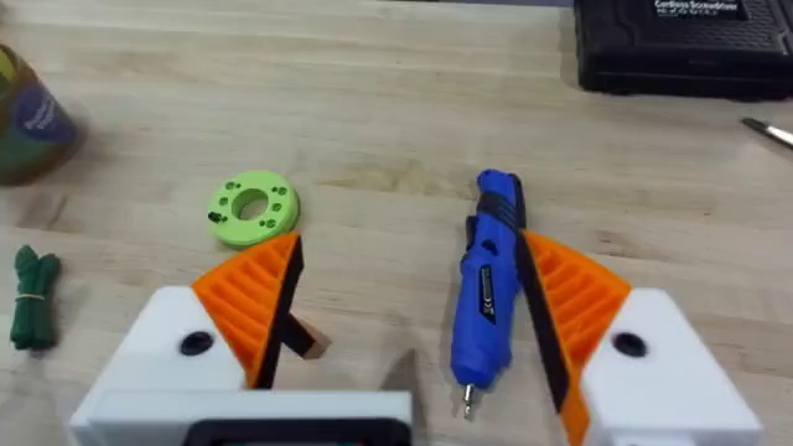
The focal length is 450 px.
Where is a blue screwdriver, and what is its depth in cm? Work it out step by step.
Position in the image: (491, 284)
Endpoints: (477, 387), (501, 172)
Size in pixels = √((501 − 477)² + (387 − 172)²) = 216 px
Physical size ≈ 19.8 cm
Distance from the camera = focal length × physical size ÷ size in pixels = 450 × 19.8 ÷ 216 = 41.2 cm
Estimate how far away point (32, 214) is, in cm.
49.7
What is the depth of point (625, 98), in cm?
51.7
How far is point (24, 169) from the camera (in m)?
0.502
